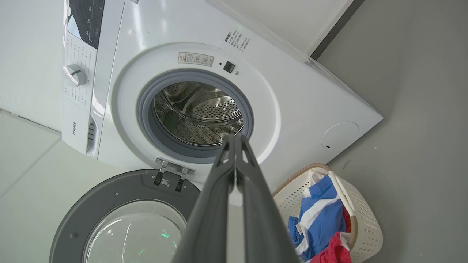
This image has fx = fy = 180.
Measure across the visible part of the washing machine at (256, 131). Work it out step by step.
Actual span ~ 95.3 cm
Opposite edges: (61, 131), (367, 131)
Span in the image = 367 - 61 = 306 px
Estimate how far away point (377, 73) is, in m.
0.615
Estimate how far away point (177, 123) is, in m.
0.856
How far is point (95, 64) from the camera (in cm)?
42.4
